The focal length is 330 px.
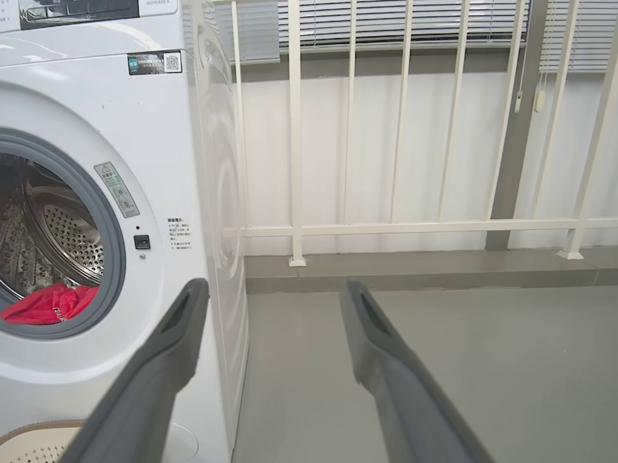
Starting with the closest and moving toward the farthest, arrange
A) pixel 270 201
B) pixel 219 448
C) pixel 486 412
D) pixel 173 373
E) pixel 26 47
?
pixel 173 373, pixel 26 47, pixel 219 448, pixel 486 412, pixel 270 201

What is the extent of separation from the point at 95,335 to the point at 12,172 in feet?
1.742

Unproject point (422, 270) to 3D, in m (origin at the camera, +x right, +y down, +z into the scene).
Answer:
(0.459, 0.163, 1.433)

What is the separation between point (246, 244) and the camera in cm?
154.6

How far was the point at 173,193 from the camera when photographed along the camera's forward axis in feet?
1.446

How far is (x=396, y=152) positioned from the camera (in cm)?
144.3

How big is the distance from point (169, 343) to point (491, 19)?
1619mm

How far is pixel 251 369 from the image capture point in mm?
895

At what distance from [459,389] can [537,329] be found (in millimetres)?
443

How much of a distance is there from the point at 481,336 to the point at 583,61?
43.61 inches

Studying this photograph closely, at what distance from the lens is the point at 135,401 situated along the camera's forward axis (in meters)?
0.059

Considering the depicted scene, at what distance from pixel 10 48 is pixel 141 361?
0.527 metres

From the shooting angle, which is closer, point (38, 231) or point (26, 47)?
point (26, 47)

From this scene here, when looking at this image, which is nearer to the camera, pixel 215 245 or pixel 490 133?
pixel 215 245

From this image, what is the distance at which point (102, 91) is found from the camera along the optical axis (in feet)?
1.319

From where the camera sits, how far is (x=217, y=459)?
0.575m

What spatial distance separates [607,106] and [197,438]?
1.767 metres

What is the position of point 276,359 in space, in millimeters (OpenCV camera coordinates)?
(-97, 374, 938)

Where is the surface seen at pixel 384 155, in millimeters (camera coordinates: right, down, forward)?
(313, -324, 1512)

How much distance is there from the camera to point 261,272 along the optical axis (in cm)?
138.7

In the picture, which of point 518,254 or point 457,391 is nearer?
point 457,391

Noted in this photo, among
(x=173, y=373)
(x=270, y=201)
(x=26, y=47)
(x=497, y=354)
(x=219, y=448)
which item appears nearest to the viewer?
(x=173, y=373)

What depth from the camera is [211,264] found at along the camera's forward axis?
49.1 centimetres
